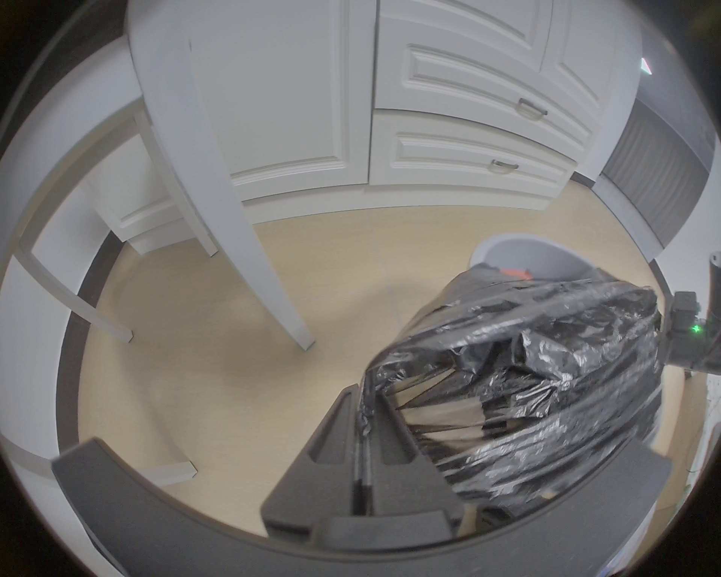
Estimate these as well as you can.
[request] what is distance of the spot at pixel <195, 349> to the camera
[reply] ~0.308 m
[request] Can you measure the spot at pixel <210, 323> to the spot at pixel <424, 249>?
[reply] ~0.511 m
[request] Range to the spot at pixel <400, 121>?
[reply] ~0.321 m
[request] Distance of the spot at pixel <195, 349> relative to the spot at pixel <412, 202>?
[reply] ~0.651 m
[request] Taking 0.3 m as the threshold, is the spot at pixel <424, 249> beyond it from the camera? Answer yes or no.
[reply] Yes
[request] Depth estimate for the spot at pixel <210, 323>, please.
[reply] ~0.340 m
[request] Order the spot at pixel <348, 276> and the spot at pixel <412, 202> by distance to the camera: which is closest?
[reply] The spot at pixel <348, 276>
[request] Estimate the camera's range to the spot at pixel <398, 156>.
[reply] ~0.395 m
